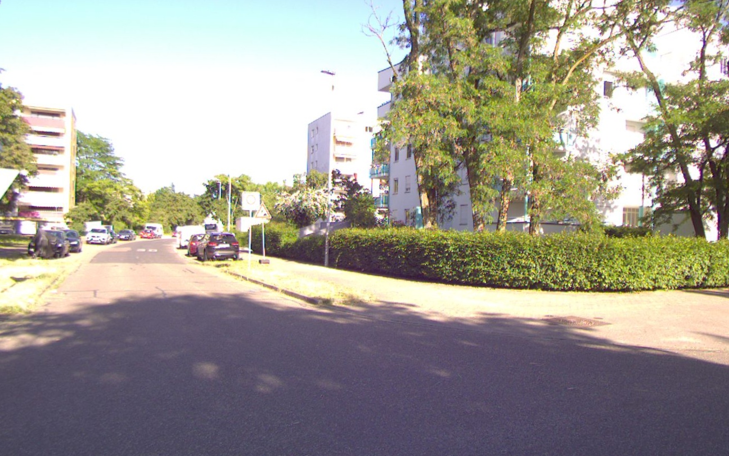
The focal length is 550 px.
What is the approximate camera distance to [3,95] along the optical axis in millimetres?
37124

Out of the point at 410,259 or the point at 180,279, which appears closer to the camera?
the point at 180,279

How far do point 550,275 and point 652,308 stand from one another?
338 centimetres

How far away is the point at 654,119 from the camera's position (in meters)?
23.8

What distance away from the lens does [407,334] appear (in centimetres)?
881

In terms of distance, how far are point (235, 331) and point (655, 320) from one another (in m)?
8.02

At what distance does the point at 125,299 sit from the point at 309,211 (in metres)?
40.6

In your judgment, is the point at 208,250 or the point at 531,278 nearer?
the point at 531,278

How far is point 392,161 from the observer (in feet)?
164

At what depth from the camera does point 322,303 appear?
505 inches

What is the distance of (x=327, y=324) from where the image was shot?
9560 millimetres

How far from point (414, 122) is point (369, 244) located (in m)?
4.86

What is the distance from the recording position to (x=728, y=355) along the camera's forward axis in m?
7.90

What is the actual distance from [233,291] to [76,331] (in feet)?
20.3

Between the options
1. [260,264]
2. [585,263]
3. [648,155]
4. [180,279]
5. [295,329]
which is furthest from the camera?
[648,155]

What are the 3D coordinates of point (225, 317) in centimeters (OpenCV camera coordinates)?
(-249, 154, 986)

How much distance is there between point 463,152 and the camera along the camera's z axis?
76.5 ft

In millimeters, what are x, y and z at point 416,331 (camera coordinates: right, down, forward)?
(864, 1651, 9161)

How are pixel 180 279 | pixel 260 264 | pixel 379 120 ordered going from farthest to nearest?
1. pixel 260 264
2. pixel 379 120
3. pixel 180 279

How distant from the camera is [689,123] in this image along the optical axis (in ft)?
74.1

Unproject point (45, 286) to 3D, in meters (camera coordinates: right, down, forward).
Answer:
(-8.37, 1.49, 14.42)

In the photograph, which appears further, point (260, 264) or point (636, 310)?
point (260, 264)

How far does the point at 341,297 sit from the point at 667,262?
32.1 ft
